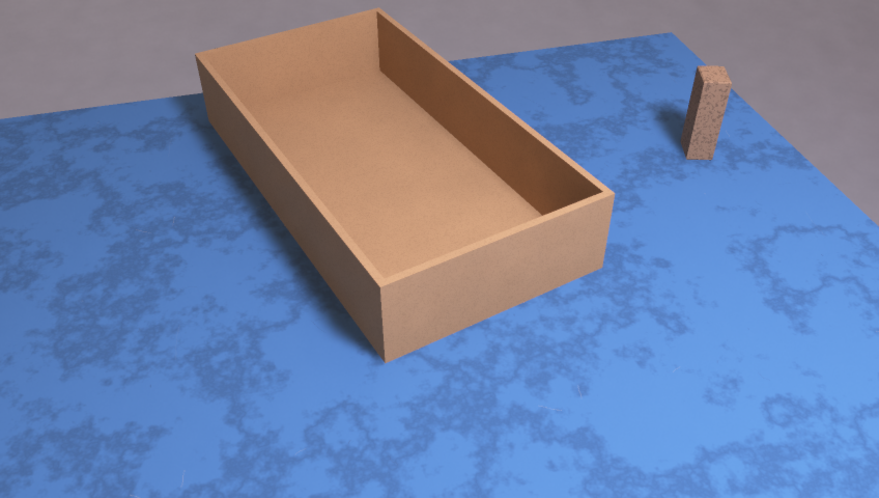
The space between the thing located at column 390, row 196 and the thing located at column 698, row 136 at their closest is 12.8 cm.
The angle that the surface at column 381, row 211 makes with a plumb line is 90°.
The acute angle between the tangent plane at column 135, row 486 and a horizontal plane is 0°.
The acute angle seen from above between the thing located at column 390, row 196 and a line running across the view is 59°.
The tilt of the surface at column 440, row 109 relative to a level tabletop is 90°.
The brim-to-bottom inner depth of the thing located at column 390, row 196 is 5.3 cm.
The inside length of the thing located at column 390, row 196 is 28.4 cm.
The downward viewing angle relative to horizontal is 41°.
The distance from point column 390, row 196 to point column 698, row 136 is 22.5 cm.
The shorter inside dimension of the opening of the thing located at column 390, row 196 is 14.4 cm.
